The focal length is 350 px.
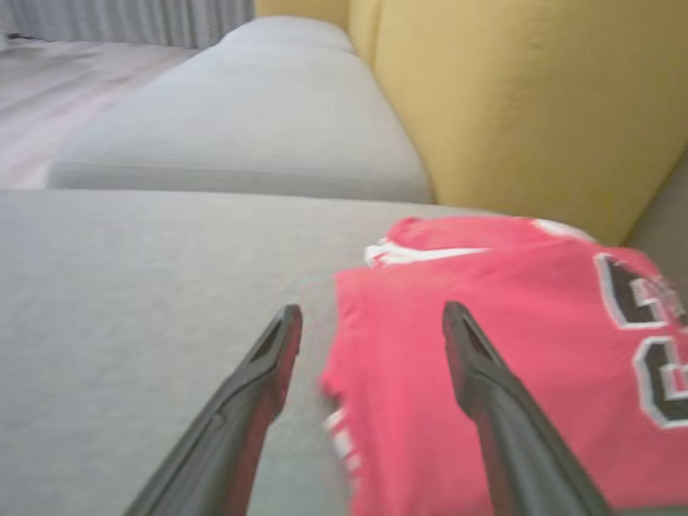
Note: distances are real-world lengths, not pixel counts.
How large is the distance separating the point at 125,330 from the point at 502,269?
0.207 metres

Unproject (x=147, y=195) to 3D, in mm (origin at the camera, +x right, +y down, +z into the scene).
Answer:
(-181, -57, 340)

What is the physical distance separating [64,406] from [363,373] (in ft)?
0.441

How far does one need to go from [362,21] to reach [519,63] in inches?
55.06

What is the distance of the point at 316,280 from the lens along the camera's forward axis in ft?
0.799

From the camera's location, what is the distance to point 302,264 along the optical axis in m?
0.258

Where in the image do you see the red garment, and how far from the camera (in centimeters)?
(537, 372), 15.2 centimeters

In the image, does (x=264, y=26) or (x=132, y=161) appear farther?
(x=264, y=26)

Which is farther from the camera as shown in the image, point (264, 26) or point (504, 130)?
point (264, 26)

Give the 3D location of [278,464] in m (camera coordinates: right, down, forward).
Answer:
(-0.028, 0.088, 0.146)

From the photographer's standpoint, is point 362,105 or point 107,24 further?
point 107,24

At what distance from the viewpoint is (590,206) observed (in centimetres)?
49.0

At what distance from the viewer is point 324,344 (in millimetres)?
199

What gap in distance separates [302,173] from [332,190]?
47 mm

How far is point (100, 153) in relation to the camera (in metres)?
0.485

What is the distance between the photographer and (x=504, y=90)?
0.429m

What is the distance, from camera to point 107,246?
0.254m

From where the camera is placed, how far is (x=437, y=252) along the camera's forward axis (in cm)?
22.2
